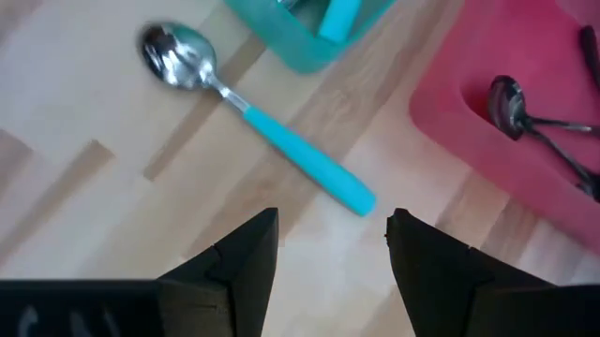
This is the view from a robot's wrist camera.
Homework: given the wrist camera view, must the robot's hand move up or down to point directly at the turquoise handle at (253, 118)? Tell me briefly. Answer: Direction: up.
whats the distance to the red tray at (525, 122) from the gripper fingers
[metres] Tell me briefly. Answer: 0.215 metres.
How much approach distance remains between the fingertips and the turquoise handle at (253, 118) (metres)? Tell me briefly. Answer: Roughly 0.105 metres.
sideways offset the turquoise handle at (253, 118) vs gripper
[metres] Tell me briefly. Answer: It's 0.043 metres to the left.
